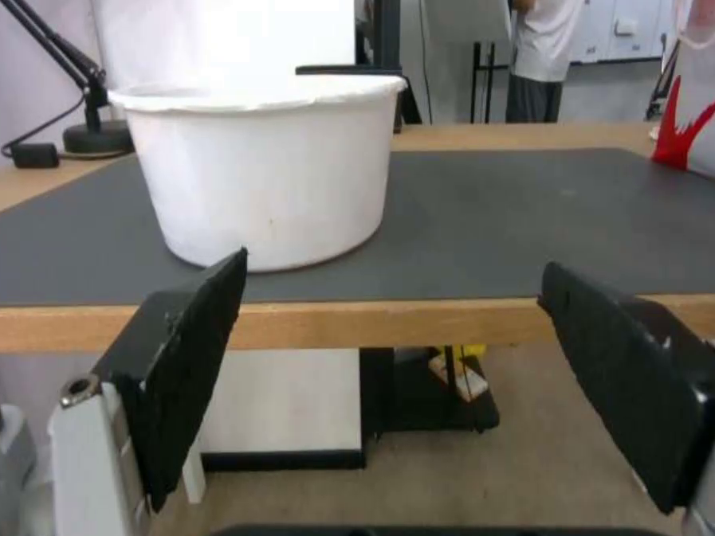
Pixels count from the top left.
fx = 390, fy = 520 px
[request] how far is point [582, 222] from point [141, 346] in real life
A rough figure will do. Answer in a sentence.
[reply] The segment joining point [141, 346] and point [582, 222] has a length of 388 millimeters.
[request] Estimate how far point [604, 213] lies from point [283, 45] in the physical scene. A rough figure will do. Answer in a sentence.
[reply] The actual distance between point [283, 45] and point [604, 213] is close to 682 millimeters.
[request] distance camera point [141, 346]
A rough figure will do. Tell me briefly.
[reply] The camera sees point [141, 346] at a depth of 88 millimeters.
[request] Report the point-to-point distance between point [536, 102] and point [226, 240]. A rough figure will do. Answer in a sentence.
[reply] A straight line from point [536, 102] to point [226, 240] would be 2314 millimeters long.
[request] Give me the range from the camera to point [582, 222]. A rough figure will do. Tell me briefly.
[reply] The distance between the lens and point [582, 222] is 368 millimeters.
